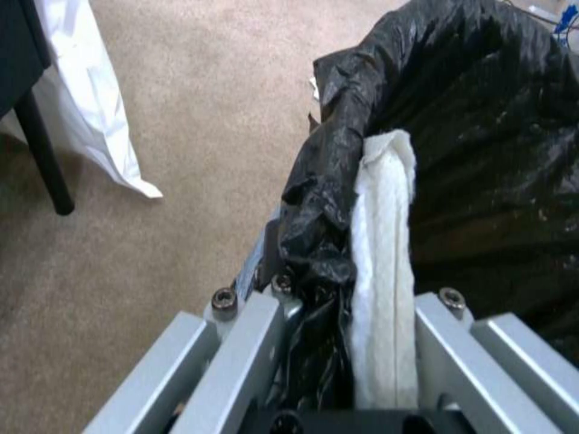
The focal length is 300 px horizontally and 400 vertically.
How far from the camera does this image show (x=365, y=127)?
0.118m

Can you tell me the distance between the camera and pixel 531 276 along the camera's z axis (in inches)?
7.15

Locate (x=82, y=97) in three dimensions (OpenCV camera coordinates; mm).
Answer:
(-283, -125, 401)

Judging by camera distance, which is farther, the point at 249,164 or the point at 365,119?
the point at 249,164

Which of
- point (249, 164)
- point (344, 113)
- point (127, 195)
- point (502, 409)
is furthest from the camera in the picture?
point (249, 164)

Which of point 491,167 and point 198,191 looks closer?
point 491,167

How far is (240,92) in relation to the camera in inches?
29.50

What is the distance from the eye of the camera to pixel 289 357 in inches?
3.74

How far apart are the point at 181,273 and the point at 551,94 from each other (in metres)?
0.470

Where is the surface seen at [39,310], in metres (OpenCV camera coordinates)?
(-0.346, 0.097, 0.405)

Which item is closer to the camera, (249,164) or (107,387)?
(107,387)

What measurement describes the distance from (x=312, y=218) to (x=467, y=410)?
0.058 metres

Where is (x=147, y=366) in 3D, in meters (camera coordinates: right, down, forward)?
(-0.036, 0.028, 0.074)

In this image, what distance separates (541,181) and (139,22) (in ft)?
2.986

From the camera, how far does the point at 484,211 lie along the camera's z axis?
0.610 ft

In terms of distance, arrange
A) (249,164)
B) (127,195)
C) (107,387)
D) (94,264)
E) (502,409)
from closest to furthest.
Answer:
(502,409) → (107,387) → (94,264) → (127,195) → (249,164)

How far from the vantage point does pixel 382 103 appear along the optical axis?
13.3cm

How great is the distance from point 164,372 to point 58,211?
52.8 centimetres

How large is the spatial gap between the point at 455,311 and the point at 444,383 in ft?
0.076

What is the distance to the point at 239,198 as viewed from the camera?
1.927ft

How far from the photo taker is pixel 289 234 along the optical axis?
0.100 metres

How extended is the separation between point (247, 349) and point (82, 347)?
0.433 meters

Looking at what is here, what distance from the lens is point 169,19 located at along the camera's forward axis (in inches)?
32.68
